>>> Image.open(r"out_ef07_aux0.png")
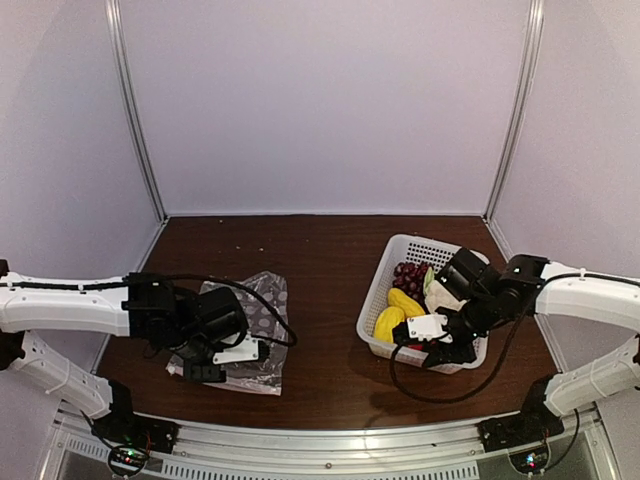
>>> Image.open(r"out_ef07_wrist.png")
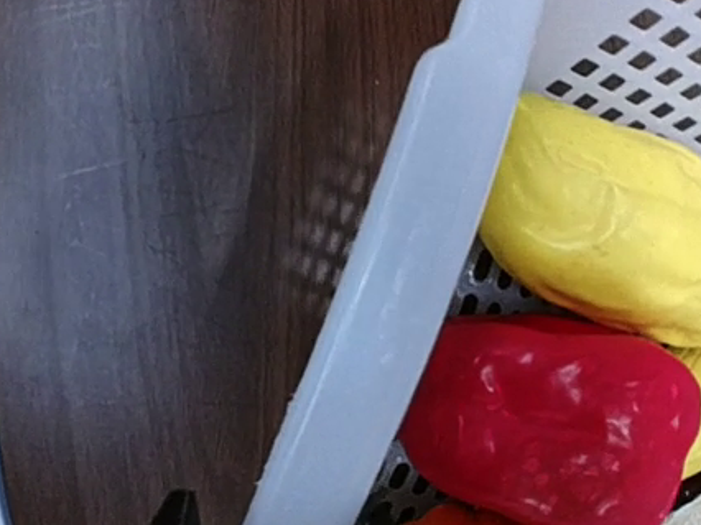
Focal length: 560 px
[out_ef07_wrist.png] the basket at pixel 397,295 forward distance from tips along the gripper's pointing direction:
0.008 m.
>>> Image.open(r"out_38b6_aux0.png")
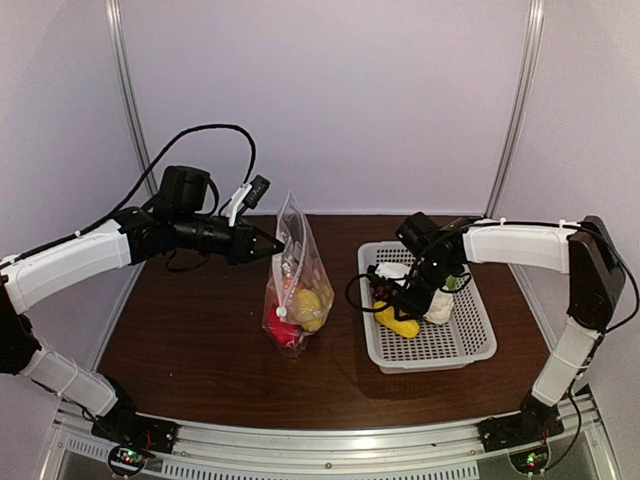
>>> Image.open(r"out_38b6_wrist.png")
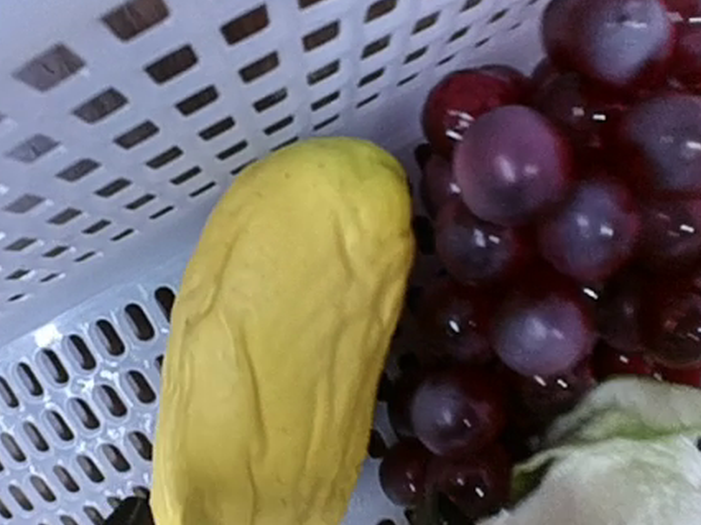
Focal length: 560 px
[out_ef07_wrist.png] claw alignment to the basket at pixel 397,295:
Right by 0.017 m, up by 0.044 m.
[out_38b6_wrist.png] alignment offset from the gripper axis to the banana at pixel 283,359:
Right by 0.000 m, up by 0.024 m.
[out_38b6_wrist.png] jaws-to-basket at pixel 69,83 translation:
Left by 0.024 m, up by 0.078 m, back by 0.004 m.
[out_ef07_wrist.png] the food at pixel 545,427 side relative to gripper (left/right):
Right.
